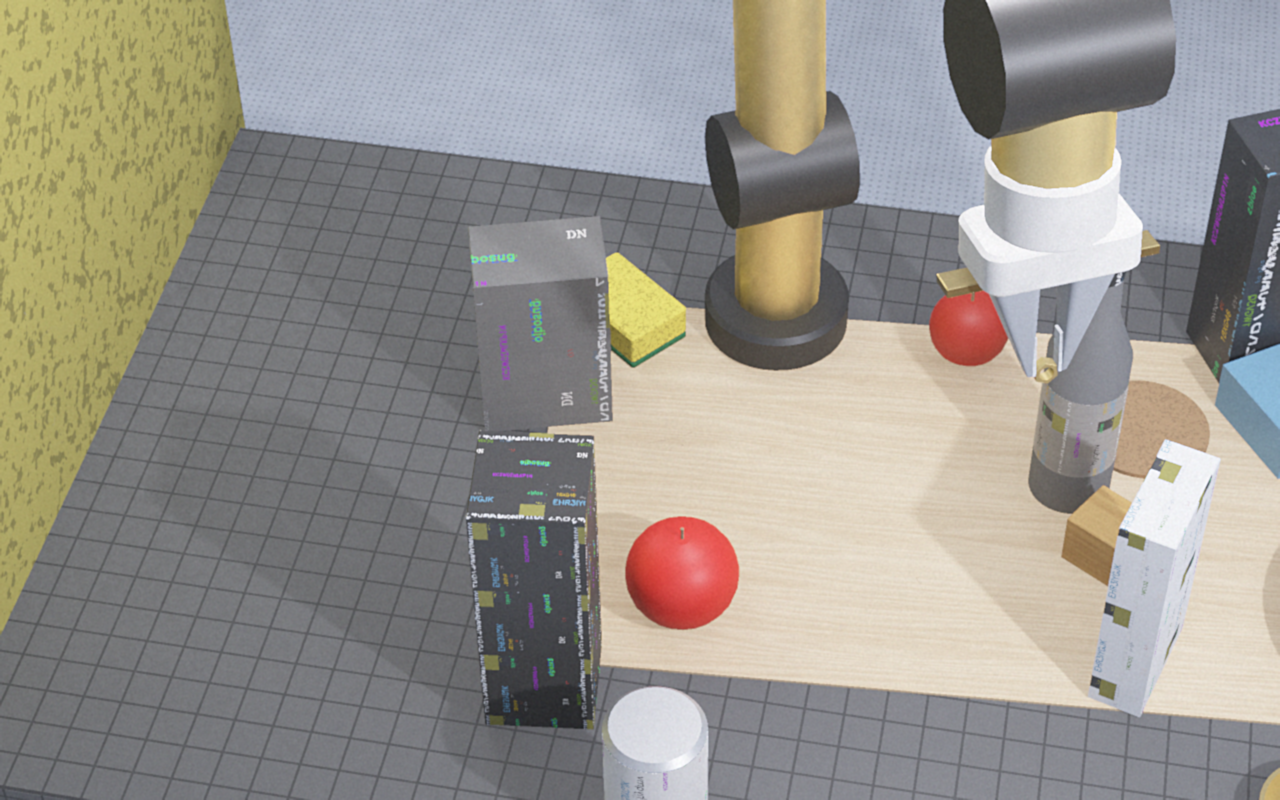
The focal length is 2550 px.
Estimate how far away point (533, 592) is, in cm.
162.6
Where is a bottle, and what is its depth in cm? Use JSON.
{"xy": [1083, 411], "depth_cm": 177.9}
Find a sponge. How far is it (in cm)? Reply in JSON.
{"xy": [640, 314], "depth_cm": 196.1}
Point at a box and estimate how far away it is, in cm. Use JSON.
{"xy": [542, 323], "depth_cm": 184.4}
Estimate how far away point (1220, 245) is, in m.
1.89
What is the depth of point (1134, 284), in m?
2.03
